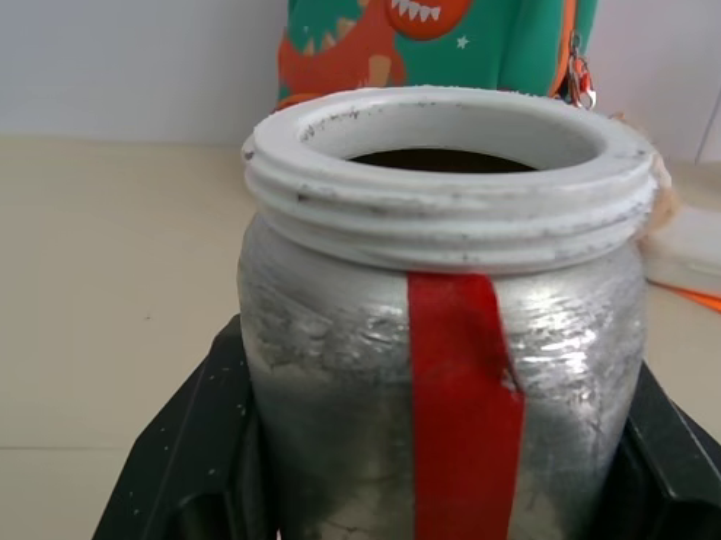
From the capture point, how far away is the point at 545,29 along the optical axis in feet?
1.092

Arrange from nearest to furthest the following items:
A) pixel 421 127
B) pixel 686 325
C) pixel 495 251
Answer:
pixel 495 251, pixel 421 127, pixel 686 325

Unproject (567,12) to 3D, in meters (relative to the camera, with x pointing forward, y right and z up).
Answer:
(0.332, 0.120, 0.150)

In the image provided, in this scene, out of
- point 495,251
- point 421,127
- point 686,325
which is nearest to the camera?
point 495,251

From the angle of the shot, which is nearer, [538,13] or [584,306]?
[584,306]

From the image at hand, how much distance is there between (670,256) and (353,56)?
9.99 inches

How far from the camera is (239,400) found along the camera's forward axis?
0.066 m

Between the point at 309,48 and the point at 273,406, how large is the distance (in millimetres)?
417

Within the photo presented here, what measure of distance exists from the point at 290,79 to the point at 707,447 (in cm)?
43.8

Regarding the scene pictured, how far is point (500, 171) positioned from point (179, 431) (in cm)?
5.0

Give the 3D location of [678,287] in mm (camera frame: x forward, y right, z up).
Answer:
(357, 200, -11)

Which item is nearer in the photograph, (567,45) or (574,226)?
(574,226)

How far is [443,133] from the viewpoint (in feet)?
0.243

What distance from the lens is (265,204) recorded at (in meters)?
0.058

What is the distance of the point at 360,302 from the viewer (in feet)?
0.181

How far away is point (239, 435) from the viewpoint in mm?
62

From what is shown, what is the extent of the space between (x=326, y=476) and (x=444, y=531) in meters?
0.014

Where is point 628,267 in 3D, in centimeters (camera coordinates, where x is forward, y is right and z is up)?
(6.0, 2.8, 0.0)

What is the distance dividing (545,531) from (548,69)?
322mm

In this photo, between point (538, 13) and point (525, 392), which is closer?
point (525, 392)

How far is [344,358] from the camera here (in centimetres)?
5.6

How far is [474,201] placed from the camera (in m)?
0.052

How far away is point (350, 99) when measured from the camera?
7.2cm
